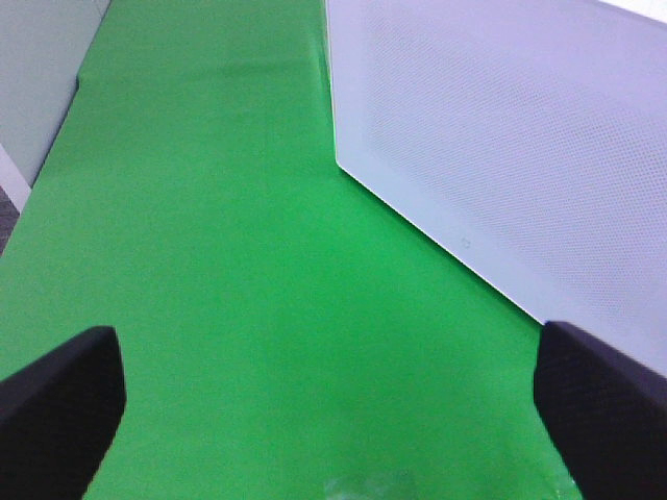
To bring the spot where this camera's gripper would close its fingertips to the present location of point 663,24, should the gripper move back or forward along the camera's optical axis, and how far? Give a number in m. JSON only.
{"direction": "forward", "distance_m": 0.114}

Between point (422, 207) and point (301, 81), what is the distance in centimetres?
34.3

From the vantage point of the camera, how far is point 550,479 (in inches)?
13.12

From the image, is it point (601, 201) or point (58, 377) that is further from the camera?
point (601, 201)

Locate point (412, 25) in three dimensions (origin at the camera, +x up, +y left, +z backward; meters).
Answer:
(0.146, -0.058, -0.373)

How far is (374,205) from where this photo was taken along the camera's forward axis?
1.753ft

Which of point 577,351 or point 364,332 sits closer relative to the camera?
point 577,351

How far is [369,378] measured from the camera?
393mm

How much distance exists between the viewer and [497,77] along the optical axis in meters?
0.328

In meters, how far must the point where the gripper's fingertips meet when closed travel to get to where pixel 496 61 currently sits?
0.264

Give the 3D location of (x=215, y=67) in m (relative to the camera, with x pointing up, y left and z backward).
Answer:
(0.243, 0.177, -0.785)

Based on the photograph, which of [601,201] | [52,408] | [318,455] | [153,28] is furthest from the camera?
[153,28]

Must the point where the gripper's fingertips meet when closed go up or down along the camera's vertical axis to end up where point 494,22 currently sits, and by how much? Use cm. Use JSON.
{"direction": "up", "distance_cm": 15.5}

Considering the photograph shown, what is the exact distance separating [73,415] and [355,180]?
18.97 inches

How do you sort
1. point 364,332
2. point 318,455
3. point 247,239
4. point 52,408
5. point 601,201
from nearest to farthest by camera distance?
point 52,408, point 601,201, point 318,455, point 364,332, point 247,239

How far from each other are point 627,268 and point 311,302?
242mm

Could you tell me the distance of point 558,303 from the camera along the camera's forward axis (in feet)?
1.257

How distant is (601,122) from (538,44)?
0.185 feet

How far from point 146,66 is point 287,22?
24.7cm

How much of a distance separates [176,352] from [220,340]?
0.118 ft

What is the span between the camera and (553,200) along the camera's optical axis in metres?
0.337

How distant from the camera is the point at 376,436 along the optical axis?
0.361 metres

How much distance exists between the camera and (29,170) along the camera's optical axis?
63.6 centimetres

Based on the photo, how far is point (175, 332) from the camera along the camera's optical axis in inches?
17.18

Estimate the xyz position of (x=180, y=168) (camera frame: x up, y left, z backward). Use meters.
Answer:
(0.070, 0.177, -0.606)

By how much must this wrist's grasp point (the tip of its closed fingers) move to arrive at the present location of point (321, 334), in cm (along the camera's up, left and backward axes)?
(-5.7, 0.8, -30.4)

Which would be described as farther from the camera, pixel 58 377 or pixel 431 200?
pixel 431 200
